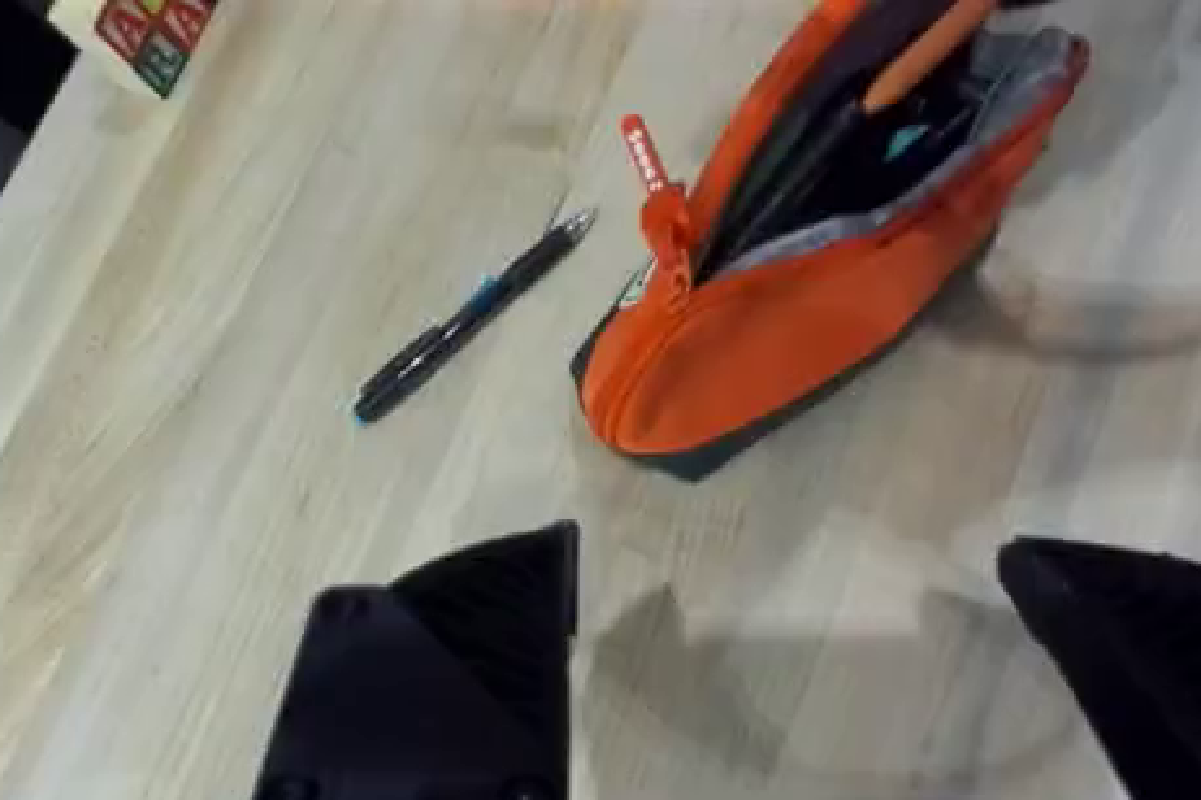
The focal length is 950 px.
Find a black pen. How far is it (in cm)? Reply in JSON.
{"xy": [474, 312], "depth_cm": 43.4}
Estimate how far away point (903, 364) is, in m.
0.393
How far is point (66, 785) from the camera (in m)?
0.428
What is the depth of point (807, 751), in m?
0.363
